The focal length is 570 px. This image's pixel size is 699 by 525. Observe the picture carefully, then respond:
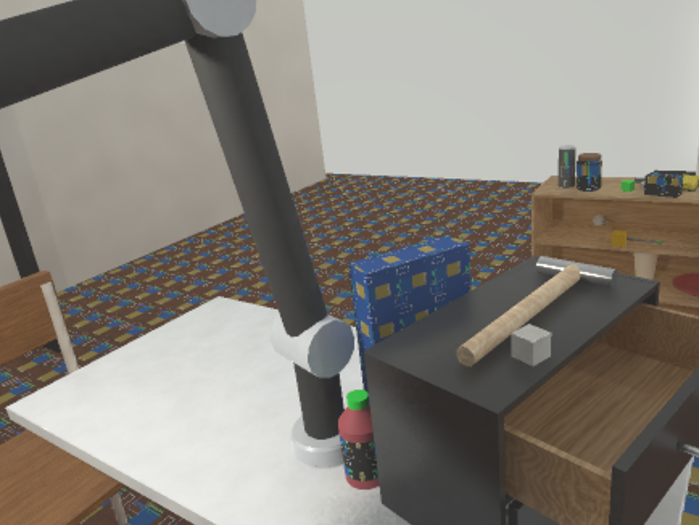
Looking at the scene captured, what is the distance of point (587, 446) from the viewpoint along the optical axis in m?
0.651

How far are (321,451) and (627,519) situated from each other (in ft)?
1.474

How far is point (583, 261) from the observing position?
6.781 ft

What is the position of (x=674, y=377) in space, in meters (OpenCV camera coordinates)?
(0.437, 0.155, 0.752)

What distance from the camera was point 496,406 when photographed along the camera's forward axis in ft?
1.848

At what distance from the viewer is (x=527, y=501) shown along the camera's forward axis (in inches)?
22.98

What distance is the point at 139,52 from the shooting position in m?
0.573

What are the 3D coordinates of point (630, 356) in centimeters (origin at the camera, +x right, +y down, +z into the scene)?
(40.7, 13.6, 81.1)

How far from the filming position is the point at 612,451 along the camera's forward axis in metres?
0.638

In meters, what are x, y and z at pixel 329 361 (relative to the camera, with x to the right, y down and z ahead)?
(-0.028, 0.140, 0.809)

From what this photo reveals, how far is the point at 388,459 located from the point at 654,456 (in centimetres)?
31.8

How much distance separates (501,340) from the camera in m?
0.663

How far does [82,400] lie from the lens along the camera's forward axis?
1121 mm

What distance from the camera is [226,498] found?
0.824 m
